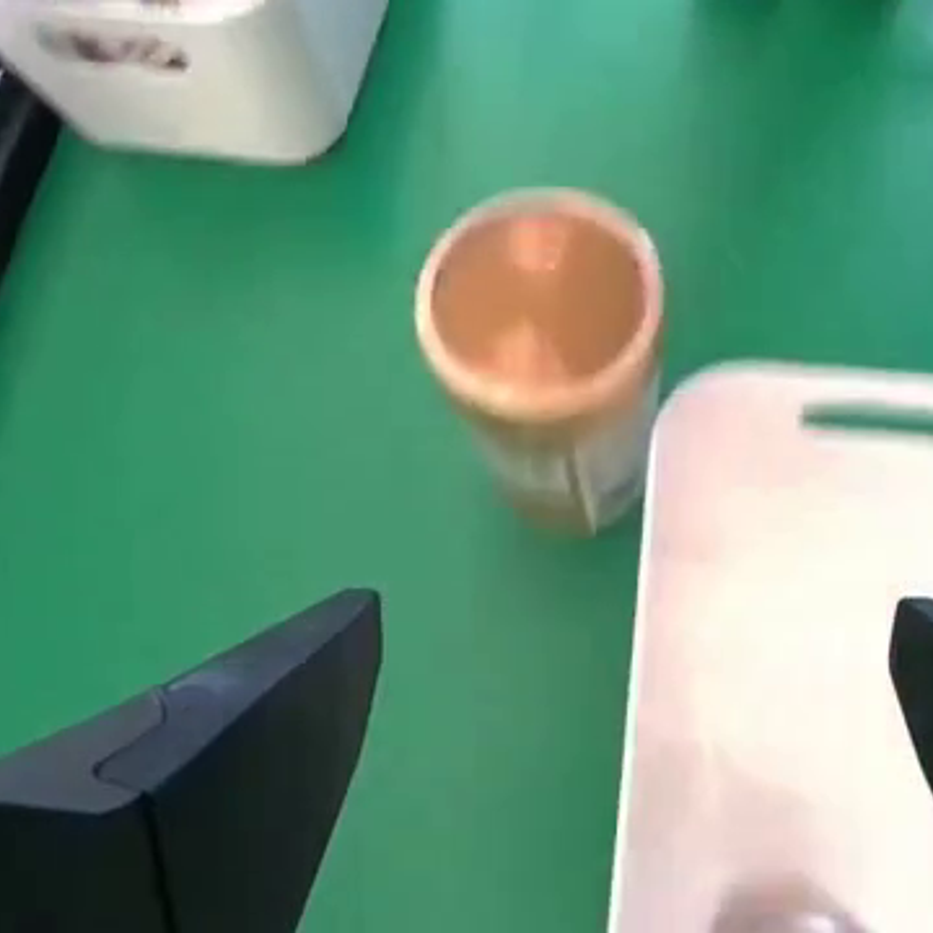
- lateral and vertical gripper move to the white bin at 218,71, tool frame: Left 13.9cm / up 9.1cm.
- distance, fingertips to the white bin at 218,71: 29.7cm.
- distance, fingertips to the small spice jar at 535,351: 11.7cm.
